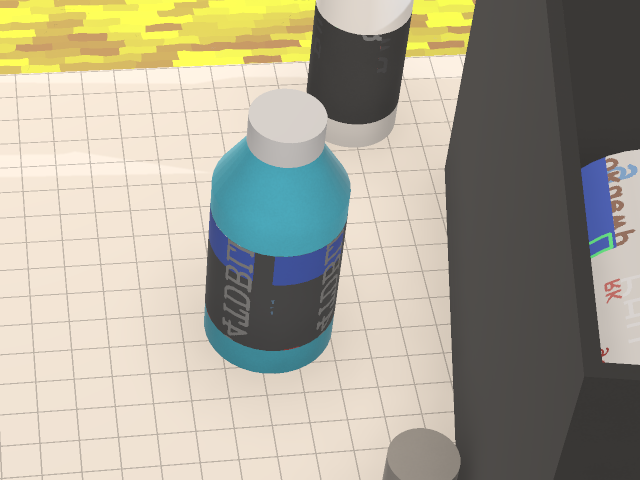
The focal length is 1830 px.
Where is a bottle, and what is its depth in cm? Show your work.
Position in the image: (276, 238)
Edge pixels: (209, 222), (344, 239)
Size in the image = √((344 − 209)² + (239 − 222)²) = 136 px
Physical size ≈ 5.4 cm
Depth = focal length × physical size ÷ size in the image = 1830 × 5.4 ÷ 136 = 72.7 cm
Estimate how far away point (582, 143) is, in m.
0.833
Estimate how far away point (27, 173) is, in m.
0.829
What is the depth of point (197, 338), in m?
0.771
